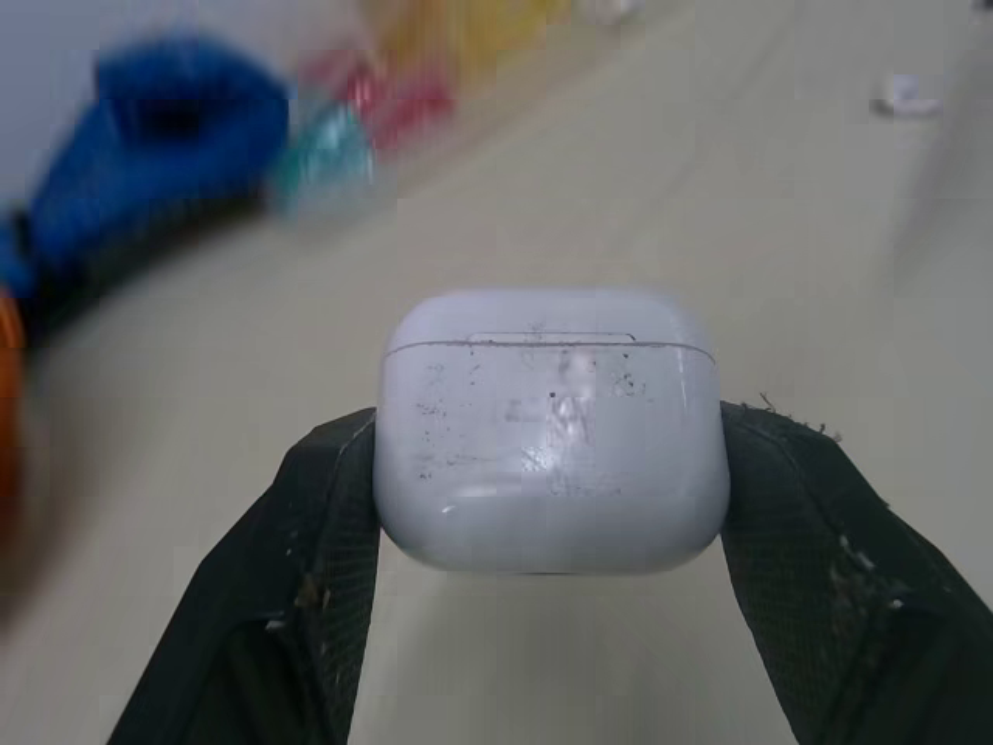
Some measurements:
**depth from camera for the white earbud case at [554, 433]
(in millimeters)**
Approx. 82 millimeters

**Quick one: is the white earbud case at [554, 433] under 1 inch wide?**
Nope

